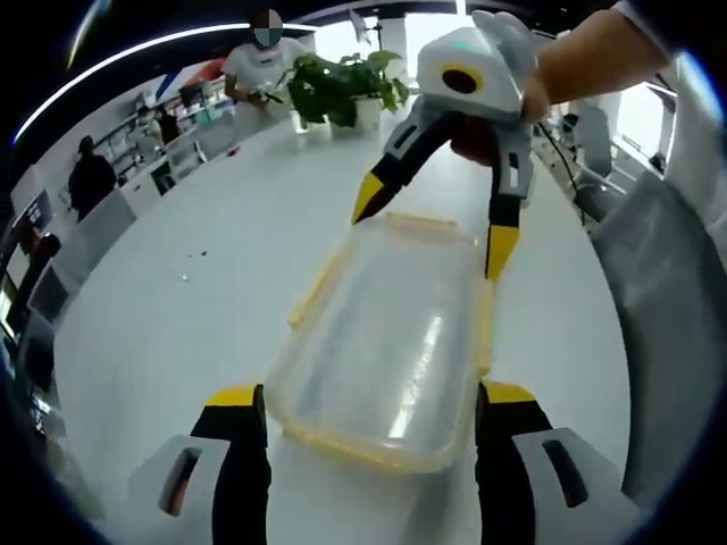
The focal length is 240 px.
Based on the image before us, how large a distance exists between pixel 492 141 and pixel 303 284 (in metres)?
0.226

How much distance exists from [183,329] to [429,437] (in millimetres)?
281

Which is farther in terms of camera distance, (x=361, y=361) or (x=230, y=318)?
(x=230, y=318)

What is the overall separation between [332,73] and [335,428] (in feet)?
2.346

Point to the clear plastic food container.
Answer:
[392, 342]

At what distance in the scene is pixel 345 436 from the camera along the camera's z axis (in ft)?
0.412

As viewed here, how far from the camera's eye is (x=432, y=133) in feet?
0.548

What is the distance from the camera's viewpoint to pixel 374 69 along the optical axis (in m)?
0.498

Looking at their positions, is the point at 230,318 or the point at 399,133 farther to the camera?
the point at 230,318

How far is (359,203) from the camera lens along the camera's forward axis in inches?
7.84

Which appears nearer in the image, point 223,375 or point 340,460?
point 340,460

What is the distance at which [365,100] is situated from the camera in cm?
53.9

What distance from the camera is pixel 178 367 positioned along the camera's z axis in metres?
0.187

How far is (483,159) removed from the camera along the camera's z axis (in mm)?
174

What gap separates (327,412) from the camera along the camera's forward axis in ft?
0.454

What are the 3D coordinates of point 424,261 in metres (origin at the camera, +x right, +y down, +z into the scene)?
(0.050, -0.011, 0.220)

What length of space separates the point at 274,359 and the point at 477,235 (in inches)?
10.69

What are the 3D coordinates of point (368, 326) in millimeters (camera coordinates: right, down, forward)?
(-1, 41, 185)
